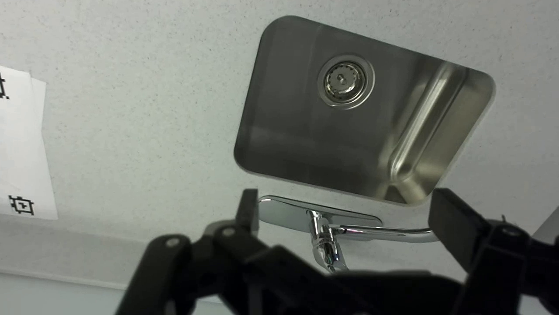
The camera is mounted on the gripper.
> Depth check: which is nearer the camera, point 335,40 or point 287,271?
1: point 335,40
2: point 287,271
2
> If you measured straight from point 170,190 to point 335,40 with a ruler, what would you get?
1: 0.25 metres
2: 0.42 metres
2
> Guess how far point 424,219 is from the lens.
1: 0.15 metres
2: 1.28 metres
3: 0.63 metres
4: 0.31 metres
3
